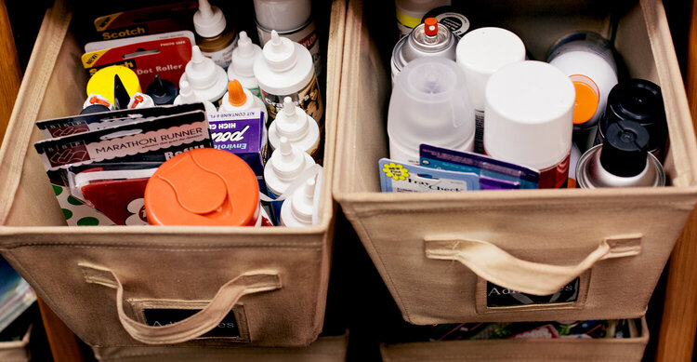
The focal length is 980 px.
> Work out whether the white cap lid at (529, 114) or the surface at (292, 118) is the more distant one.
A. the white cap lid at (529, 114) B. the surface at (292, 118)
B
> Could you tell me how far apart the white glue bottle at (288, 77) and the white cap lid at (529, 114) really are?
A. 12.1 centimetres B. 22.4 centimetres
B
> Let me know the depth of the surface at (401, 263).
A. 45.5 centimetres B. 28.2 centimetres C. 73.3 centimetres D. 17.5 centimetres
C
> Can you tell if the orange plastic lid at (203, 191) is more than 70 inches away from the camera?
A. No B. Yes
A
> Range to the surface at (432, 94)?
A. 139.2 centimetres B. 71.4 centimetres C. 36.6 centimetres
B
